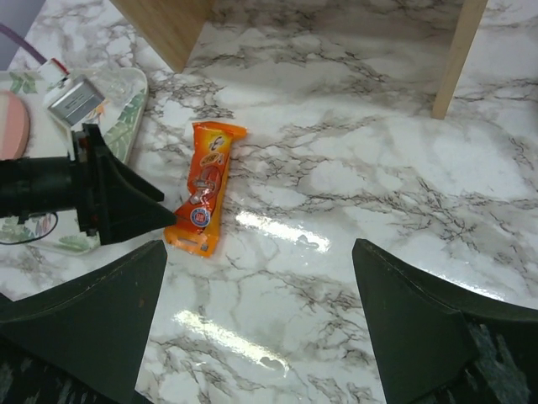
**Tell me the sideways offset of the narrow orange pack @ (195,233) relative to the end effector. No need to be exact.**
left: 9 cm

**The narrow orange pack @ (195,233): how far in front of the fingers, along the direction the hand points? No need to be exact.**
approx. 16 cm

